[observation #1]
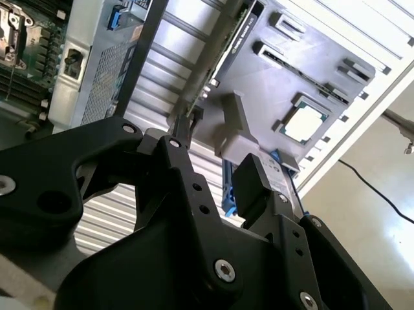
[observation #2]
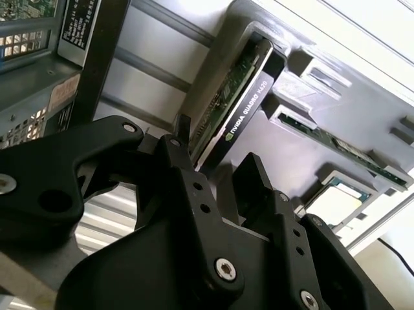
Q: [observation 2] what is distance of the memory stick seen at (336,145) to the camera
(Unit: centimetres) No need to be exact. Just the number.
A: 20
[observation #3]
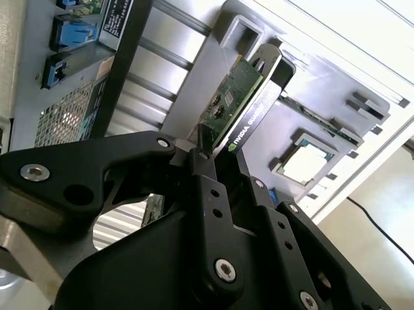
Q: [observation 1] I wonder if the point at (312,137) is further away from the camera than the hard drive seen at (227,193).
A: yes
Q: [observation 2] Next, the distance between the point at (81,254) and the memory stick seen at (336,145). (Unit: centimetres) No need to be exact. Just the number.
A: 20
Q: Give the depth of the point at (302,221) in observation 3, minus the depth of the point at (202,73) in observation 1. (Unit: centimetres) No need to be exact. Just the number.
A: -23
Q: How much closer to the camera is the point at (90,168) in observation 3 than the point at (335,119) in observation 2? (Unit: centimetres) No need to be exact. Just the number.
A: 14
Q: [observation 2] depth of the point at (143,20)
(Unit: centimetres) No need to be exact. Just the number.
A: 18
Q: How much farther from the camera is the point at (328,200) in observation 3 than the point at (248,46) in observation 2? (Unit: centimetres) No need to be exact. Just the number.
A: 22
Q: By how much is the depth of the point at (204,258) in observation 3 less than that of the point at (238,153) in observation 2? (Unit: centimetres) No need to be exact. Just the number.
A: 17
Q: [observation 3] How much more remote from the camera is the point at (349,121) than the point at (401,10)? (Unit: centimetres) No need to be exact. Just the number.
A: 5
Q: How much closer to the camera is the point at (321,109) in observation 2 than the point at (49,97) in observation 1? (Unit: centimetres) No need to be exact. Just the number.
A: 13
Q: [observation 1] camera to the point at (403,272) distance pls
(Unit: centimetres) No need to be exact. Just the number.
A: 195
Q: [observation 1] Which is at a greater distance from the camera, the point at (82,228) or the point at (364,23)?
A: point at (82,228)
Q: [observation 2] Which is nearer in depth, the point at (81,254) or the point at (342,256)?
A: point at (81,254)
